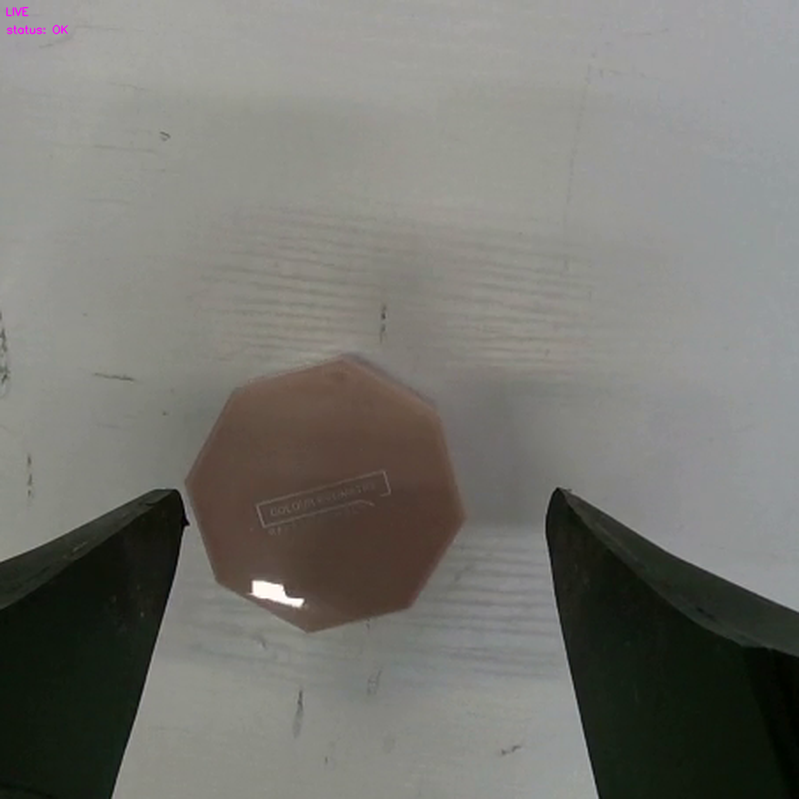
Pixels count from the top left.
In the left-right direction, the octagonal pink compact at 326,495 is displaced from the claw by 0.3 inches to the left.
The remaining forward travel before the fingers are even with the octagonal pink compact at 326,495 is 0.3 inches.
